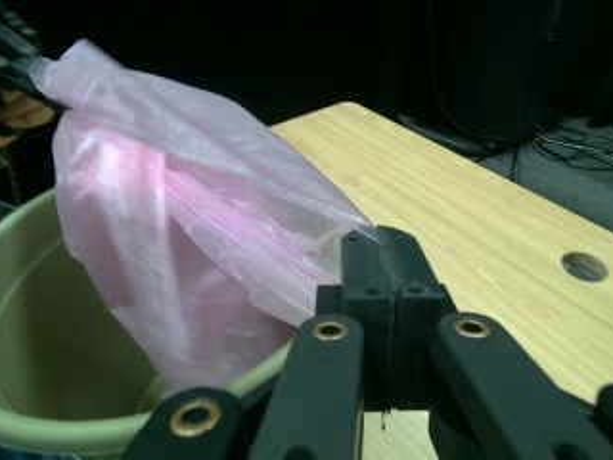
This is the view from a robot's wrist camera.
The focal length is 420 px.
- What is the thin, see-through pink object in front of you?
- Bag
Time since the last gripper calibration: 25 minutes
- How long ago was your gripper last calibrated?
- It was last calibrated 25 minutes ago.
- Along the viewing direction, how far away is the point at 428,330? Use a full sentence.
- Looking through the camera, the point at 428,330 is about 0.079 m away.
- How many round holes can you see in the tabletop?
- There is one round hole in the tabletop.
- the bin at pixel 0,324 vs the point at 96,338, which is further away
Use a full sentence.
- Of the two, the bin at pixel 0,324 and the point at 96,338, the farther is the point at 96,338.
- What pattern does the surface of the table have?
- Light wood grain
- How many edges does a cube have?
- A cube has twelve edges.
